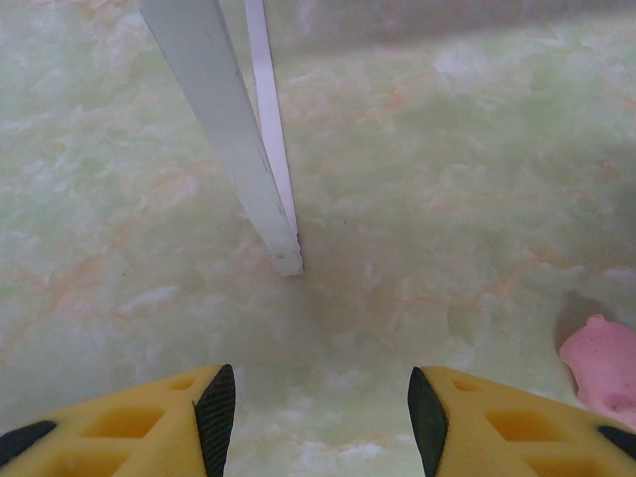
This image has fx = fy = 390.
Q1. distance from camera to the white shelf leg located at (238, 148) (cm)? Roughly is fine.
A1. 9 cm

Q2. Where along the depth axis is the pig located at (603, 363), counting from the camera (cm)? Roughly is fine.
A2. 16 cm

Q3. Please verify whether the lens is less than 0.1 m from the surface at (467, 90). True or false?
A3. false

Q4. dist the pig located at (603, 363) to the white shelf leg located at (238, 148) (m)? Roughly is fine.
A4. 0.17 m

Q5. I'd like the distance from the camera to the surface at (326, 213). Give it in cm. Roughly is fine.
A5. 21 cm

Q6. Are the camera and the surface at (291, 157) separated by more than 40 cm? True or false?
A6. false

